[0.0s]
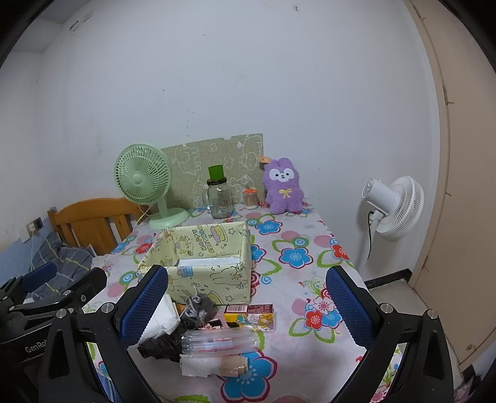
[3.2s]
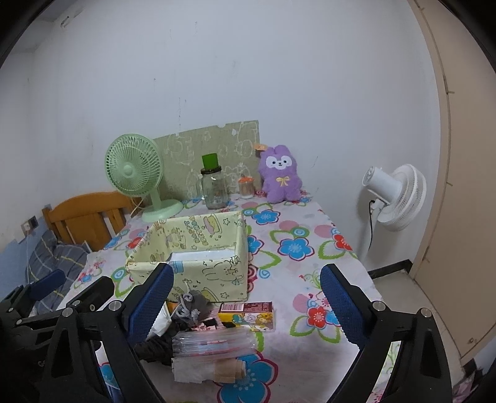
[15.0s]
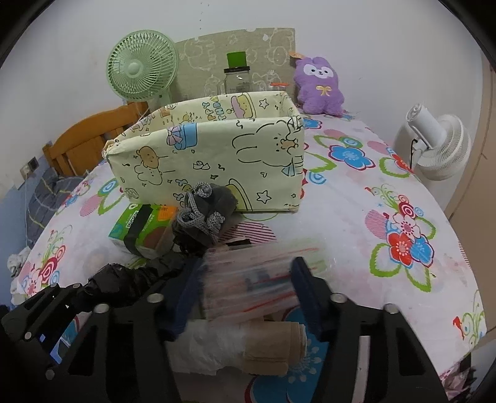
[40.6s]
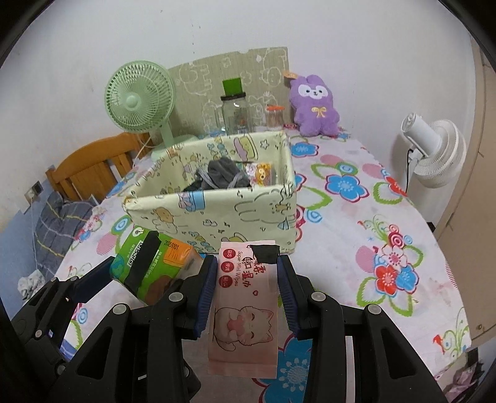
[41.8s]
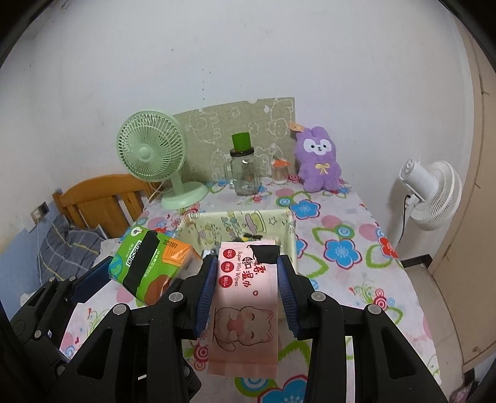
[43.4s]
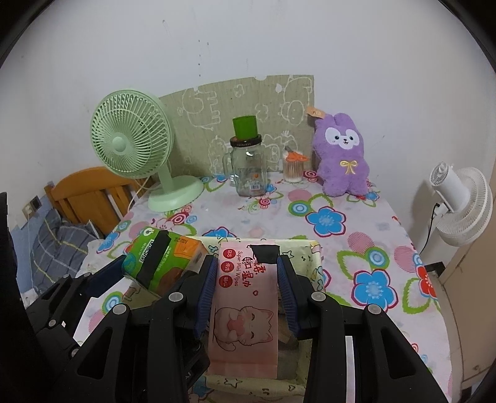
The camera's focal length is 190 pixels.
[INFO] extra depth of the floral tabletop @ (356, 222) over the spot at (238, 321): 24.1 cm
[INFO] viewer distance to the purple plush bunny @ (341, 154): 38.8 cm
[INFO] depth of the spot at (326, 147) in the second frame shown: 69.9 cm
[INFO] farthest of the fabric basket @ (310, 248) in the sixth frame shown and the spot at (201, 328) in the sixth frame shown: the fabric basket @ (310, 248) in the sixth frame shown
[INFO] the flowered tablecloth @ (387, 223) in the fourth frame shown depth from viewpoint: 22.3 cm
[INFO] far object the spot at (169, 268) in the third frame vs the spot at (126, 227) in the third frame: the spot at (126, 227) in the third frame
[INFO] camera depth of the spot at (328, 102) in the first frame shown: 64.1 cm
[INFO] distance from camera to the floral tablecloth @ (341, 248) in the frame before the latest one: 35.1 cm
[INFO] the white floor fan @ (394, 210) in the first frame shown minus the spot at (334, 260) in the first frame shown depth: 19.7 cm
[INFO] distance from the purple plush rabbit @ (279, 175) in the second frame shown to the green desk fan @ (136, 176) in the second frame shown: 46.6 cm
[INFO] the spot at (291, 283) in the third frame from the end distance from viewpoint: 8.7 cm
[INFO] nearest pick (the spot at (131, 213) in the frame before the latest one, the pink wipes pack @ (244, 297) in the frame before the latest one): the pink wipes pack @ (244, 297) in the frame before the latest one
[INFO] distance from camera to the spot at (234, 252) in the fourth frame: 12.8 cm
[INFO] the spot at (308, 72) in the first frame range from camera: 59.4 cm
